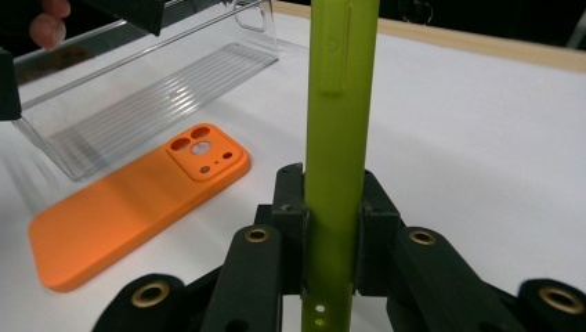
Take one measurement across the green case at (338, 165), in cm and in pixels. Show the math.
True span ≈ 1.4 cm
Edge pixels: (305, 164), (363, 167)
Span in pixels = sqrt((363 - 305)^2 + (167 - 164)^2) = 58 px
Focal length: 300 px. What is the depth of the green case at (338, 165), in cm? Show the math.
Distance = focal length * true span / span in pixels = 300 * 1.4 / 58 = 7.2 cm
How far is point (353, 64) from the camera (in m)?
0.066
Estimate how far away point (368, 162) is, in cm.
23.1
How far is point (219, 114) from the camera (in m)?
0.303
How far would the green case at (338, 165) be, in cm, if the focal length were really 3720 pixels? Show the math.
Distance = focal length * true span / span in pixels = 3720 * 1.4 / 58 = 89.8 cm
